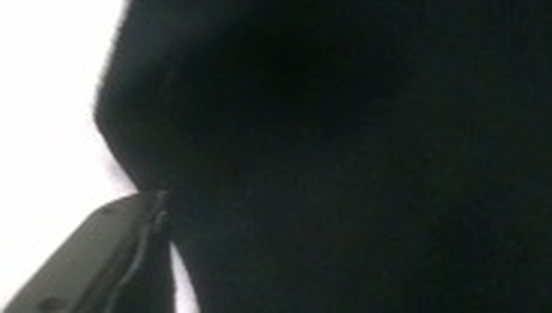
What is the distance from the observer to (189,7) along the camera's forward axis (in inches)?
7.05

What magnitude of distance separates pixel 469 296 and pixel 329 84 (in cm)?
6.8

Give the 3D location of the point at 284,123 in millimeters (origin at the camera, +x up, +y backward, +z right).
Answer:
(9, -177, 3)

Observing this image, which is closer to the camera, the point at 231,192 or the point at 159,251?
the point at 159,251

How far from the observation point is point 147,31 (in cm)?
17.8

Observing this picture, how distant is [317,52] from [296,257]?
0.196 feet

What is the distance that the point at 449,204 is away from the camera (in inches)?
6.48

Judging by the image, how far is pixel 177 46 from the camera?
0.177 m

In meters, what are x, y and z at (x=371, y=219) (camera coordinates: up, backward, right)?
(-0.016, -0.164, 0.024)

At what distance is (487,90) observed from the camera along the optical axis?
17.8 centimetres

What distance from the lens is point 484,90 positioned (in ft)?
0.585

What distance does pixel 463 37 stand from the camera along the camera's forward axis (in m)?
0.186

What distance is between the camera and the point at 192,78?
17.8cm

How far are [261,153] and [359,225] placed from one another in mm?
33

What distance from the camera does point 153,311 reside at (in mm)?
87

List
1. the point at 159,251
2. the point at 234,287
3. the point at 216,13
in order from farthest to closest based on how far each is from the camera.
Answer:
the point at 216,13, the point at 234,287, the point at 159,251

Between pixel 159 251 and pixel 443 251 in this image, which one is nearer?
pixel 159 251

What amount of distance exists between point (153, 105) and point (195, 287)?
0.051m

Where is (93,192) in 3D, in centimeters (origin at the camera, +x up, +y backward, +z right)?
(-0.9, -16.5, -4.6)

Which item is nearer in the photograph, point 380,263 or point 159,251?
point 159,251

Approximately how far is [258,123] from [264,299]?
0.049 metres

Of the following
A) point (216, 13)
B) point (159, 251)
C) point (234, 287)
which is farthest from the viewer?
point (216, 13)
